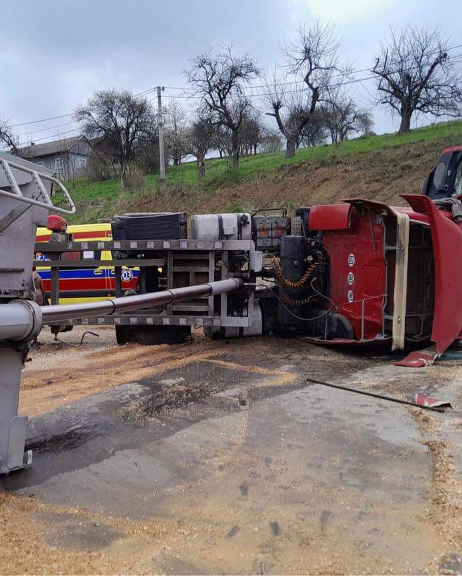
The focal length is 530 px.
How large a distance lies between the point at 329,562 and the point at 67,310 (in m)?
2.25

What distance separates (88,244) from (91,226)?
362cm

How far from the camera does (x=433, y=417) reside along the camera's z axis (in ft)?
13.3

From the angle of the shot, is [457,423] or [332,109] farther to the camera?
[332,109]

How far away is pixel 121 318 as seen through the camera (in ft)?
21.6

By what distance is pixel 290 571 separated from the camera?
2279 millimetres

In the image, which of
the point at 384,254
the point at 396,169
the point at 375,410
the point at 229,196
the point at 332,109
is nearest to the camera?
the point at 375,410

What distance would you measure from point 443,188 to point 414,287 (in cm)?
198

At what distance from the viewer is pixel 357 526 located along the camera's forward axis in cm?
260

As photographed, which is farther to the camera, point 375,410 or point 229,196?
point 229,196

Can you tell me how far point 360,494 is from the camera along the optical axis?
2924 millimetres

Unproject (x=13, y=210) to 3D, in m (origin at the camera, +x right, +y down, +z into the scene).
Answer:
(-1.27, -0.45, 3.07)

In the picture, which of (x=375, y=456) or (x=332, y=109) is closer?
(x=375, y=456)

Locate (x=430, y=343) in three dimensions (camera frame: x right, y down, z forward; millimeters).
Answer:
(2487, 691, 6574)

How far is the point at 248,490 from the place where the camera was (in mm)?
3023

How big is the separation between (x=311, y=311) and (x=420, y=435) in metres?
3.75

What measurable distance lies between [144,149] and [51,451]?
42.0 metres

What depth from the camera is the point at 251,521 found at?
2695 millimetres

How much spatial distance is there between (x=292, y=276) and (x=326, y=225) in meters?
0.83

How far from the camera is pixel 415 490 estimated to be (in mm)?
2951

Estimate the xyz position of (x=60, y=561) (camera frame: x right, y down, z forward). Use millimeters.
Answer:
(-773, 1240, 2389)

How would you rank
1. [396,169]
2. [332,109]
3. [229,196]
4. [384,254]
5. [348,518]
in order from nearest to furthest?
[348,518] → [384,254] → [396,169] → [229,196] → [332,109]

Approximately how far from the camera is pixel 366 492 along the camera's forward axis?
295cm
